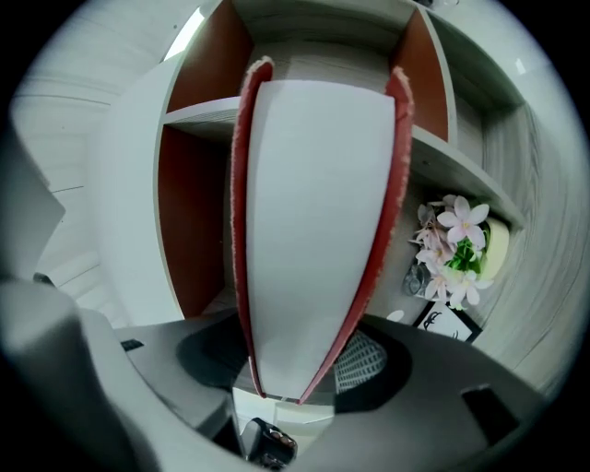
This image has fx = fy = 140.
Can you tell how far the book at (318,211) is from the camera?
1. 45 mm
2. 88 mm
1

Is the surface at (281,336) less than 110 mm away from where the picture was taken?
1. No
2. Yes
2

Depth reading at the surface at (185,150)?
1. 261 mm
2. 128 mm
2

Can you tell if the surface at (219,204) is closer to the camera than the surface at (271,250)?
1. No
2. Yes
1

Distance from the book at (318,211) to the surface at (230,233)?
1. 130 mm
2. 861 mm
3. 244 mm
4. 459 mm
3

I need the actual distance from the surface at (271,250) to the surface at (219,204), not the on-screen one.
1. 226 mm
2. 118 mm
1

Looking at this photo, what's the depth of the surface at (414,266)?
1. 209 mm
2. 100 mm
1

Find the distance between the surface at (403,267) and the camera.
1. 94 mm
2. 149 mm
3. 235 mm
3

